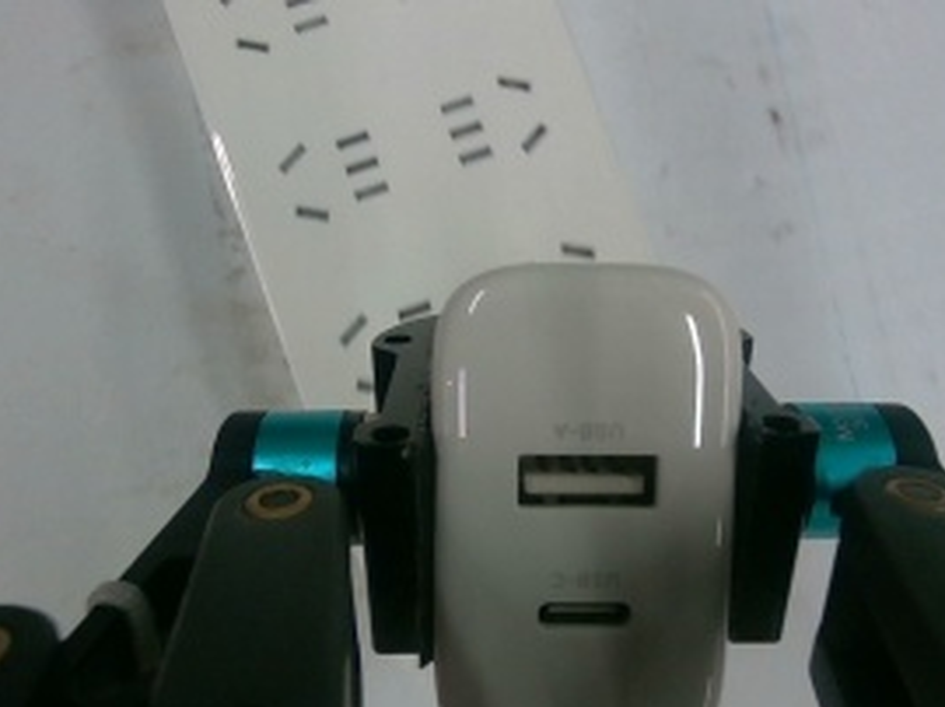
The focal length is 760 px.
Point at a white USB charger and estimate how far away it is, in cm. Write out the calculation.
Location: (582, 509)
Endpoints: (435, 514), (733, 514)
Apparent size = 733 − 435 = 298 px
Physical size ≈ 3.5 cm
Depth = focal length × physical size ÷ apparent size = 760 × 3.5 ÷ 298 = 8.9 cm
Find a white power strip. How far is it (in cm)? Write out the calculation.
Location: (355, 120)
Endpoints: (234, 214), (590, 88)
Apparent size = √((590 − 234)² + (214 − 88)²) = 378 px
Physical size ≈ 8.7 cm
Depth = focal length × physical size ÷ apparent size = 760 × 8.7 ÷ 378 = 17.5 cm
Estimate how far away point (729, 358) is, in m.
0.089
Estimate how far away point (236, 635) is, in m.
0.059
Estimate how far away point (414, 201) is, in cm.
17.3
